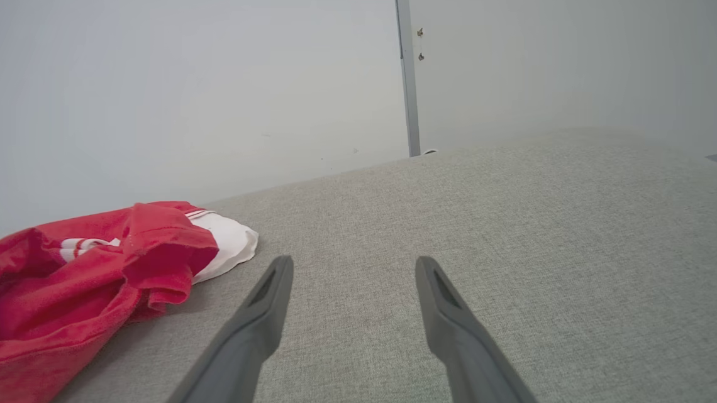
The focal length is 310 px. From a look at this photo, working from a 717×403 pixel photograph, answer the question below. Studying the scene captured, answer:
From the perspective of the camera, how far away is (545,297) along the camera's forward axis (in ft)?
0.58

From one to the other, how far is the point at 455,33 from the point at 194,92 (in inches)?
17.30

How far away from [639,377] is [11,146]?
0.79m

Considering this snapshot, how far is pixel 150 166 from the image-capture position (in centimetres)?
51.8

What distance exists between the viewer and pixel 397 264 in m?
0.21

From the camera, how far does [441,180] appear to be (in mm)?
310

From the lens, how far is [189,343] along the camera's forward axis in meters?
0.19

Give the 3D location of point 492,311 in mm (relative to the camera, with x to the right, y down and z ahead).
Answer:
(74, 62, 173)

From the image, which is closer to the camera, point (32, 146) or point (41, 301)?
point (41, 301)

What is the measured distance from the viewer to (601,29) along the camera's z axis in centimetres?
55.8

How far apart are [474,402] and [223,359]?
0.180 feet

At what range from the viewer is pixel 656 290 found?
6.68 inches

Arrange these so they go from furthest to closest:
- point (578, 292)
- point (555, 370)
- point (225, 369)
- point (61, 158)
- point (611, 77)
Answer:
1. point (611, 77)
2. point (61, 158)
3. point (578, 292)
4. point (555, 370)
5. point (225, 369)

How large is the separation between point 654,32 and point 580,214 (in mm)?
597

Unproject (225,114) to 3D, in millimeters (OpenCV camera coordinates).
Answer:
(-217, -142, 501)

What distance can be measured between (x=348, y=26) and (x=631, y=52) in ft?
1.76

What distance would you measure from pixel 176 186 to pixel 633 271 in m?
0.61

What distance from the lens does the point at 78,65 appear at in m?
0.44

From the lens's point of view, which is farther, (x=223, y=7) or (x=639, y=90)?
(x=639, y=90)

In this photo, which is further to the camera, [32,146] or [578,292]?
[32,146]

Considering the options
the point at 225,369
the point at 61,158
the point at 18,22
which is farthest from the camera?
the point at 61,158

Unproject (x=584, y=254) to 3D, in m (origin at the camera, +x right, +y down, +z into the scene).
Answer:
(0.145, 0.034, 0.199)

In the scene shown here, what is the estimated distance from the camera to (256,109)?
506 mm
